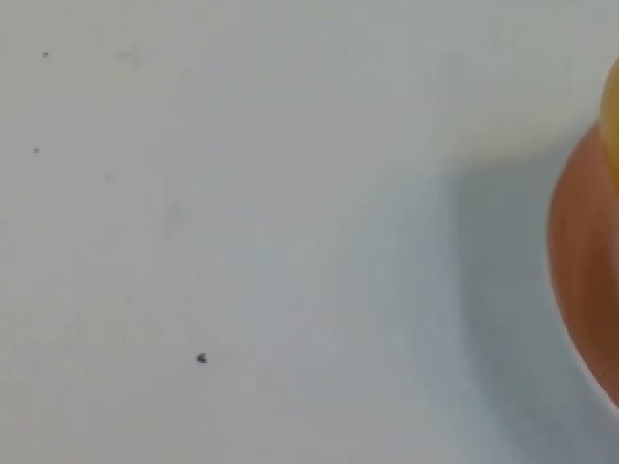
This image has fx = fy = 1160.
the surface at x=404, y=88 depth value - 0.359 metres.
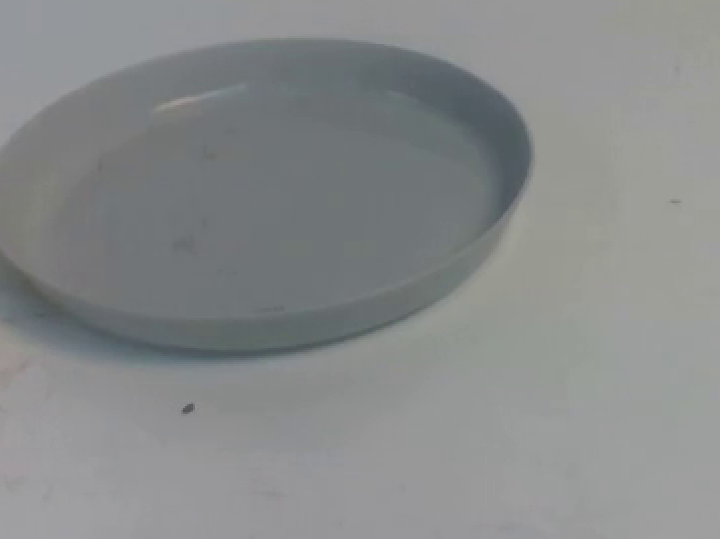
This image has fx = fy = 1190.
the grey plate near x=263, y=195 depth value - 0.429 metres.
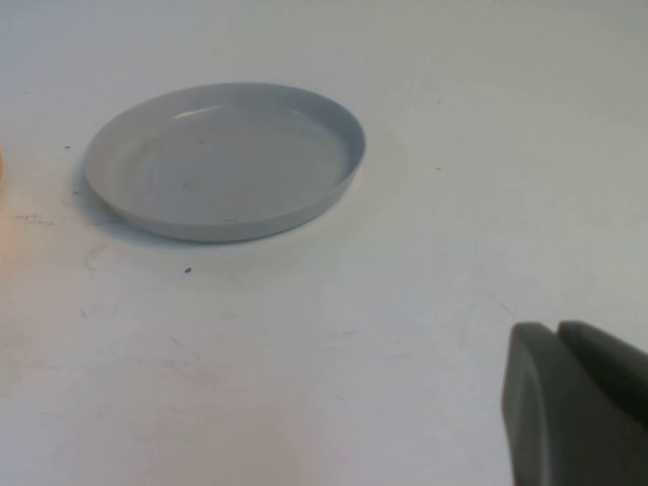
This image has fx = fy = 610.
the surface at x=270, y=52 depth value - 0.568 metres.
